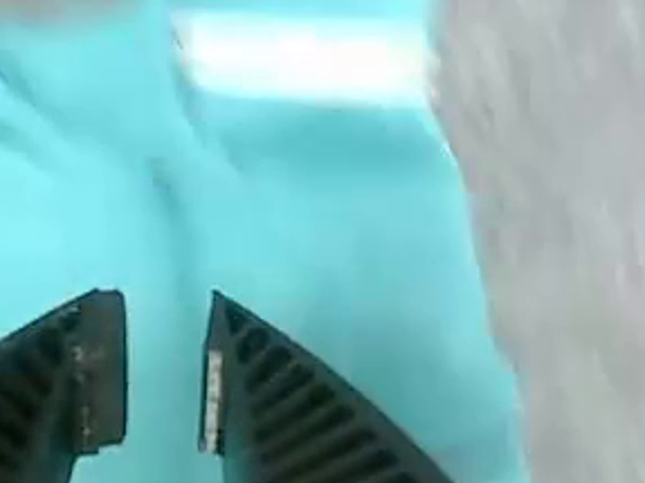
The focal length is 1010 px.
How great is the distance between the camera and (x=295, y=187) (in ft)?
0.667

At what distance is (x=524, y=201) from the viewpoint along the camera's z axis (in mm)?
238

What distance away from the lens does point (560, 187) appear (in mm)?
242

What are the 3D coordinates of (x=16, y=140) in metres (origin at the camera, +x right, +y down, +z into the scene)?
(-0.058, -0.019, 0.187)

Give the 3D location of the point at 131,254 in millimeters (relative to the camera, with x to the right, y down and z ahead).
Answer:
(-37, 3, 197)

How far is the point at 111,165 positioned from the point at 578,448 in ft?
0.427

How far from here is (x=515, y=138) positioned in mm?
236

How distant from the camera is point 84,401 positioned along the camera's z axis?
4.61 inches

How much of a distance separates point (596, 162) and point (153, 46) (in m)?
0.114

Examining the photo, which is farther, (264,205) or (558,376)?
(558,376)

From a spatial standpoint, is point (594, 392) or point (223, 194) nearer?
point (223, 194)

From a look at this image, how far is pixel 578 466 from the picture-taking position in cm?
25.0

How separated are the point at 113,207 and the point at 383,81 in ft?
0.190

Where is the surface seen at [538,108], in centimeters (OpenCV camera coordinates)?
(4.9, -3.1, 23.8)

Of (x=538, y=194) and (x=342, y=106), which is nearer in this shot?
(x=342, y=106)

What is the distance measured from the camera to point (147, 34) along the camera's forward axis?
18.3cm

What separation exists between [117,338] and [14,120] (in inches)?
3.16

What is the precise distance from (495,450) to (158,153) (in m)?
0.098

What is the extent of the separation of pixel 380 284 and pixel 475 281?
0.021 m

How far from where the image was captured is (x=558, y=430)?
0.810ft

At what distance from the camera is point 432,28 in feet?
0.739
